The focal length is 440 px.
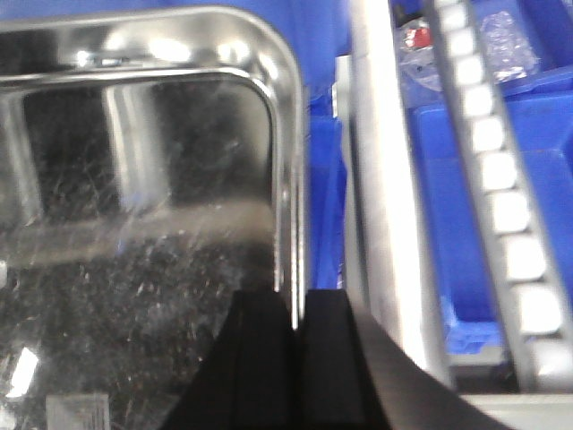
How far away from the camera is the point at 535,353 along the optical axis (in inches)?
10.29

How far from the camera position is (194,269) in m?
0.18

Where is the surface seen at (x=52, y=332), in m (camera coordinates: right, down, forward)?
(-0.092, 0.051, 0.174)

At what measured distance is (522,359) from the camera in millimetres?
266

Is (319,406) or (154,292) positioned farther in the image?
(154,292)

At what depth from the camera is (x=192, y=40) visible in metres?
0.19

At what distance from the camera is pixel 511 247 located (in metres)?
0.30

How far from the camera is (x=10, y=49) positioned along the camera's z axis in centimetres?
19.5

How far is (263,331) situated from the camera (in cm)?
10.0

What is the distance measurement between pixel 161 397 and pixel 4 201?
109 mm

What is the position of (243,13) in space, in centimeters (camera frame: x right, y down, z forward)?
(-1.8, -7.7, 18.4)

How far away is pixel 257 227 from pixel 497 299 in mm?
187

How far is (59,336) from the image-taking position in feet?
0.57

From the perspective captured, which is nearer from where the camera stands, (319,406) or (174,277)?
(319,406)

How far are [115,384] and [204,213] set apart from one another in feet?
0.23

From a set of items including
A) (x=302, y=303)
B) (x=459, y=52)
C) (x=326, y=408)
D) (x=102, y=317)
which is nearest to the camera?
(x=326, y=408)

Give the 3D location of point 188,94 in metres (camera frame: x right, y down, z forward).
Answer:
(-0.045, -0.049, 0.203)

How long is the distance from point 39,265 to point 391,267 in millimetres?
155

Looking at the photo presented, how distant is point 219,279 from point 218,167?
1.92 inches

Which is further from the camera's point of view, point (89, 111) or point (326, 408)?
point (89, 111)

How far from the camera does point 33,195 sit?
197 mm

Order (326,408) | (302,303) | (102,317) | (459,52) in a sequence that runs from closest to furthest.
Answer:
(326,408)
(302,303)
(102,317)
(459,52)

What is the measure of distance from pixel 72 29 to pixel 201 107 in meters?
0.06
